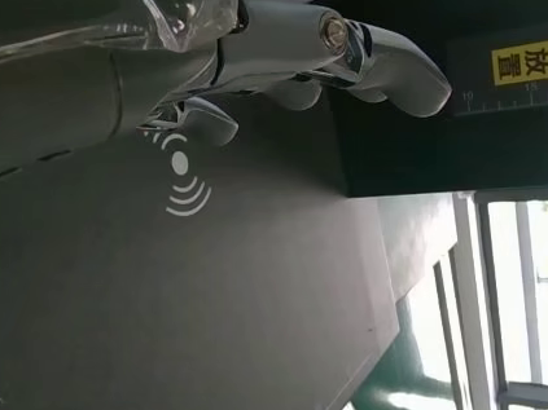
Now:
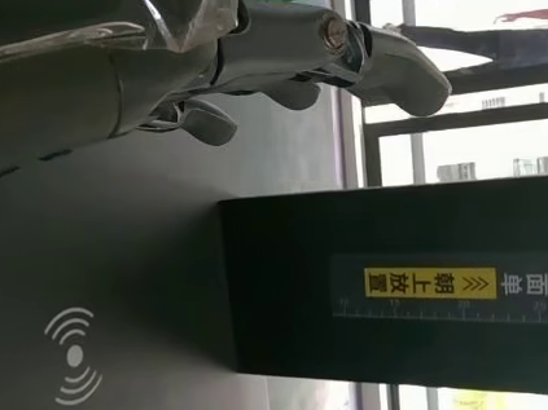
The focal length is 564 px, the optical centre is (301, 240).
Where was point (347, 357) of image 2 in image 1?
[472, 163]
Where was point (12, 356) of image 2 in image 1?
[113, 154]
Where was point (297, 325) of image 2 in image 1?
[412, 134]
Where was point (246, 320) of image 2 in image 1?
[353, 138]
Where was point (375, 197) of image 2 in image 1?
out of view
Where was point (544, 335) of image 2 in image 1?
out of view
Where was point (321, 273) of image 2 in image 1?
[438, 67]
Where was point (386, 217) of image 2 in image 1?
out of view
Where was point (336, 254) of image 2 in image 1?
[455, 40]
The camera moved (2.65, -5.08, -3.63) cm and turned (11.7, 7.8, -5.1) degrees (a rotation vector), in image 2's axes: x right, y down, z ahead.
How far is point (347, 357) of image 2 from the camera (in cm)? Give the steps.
Same point in image 1: (472, 163)
Lens distortion: small
With the camera's turn undone = (472, 163) rotated by (-11.7, -7.8, 5.1) degrees = (391, 291)
Parallax in y = 291 - 357 = -66 px
Pixels from centre = 291 - 240 = 51 px
Depth = (focal length * move down - pixels from centre * move ahead) / parallax = (564 * (-5.08) - 51 * (-3.63)) / (-66) = (-2865.12 - (-185.13)) / (-66) = -2679.99 / (-66) = 40.6 cm
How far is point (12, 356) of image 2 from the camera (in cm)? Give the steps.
Same point in image 1: (113, 154)
Lens distortion: small
With the camera's turn undone = (113, 154) rotated by (-11.7, -7.8, 5.1) degrees = (30, 248)
Parallax in y = 248 - 356 = -108 px
Pixels from centre = 248 - 240 = 8 px
Depth = (focal length * move down - pixels from centre * move ahead) / parallax = (564 * (-5.08) - 8 * (-3.63)) / (-108) = (-2865.12 - (-29.04)) / (-108) = -2836.08 / (-108) = 26.3 cm
